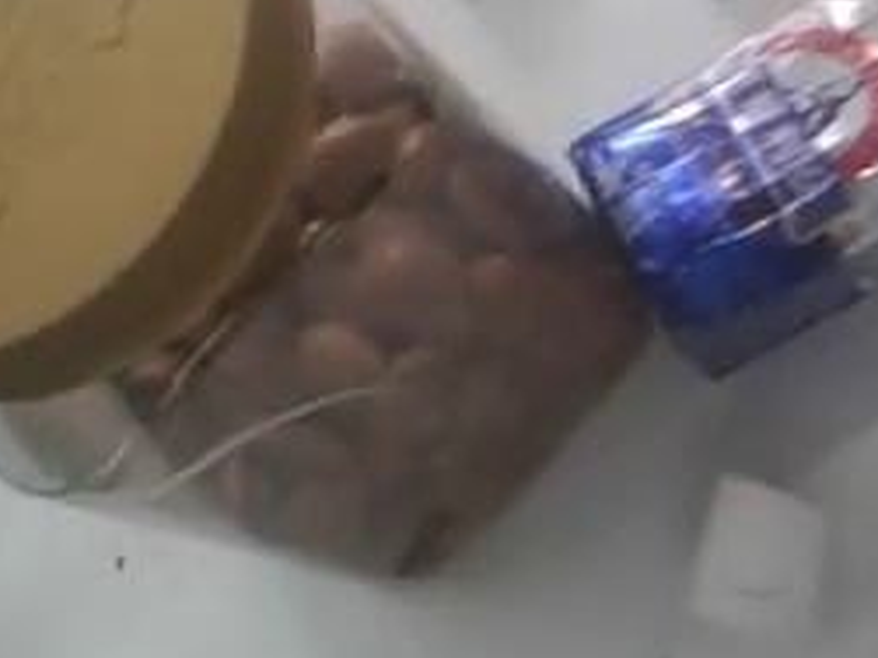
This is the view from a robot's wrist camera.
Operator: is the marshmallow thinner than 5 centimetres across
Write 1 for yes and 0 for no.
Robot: 1
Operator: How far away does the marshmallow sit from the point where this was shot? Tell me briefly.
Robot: About 33 centimetres.
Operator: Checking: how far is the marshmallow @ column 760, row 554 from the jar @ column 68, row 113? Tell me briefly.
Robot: Best guess: 16 centimetres.
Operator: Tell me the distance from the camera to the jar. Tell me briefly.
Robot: Roughly 25 centimetres from the viewpoint.
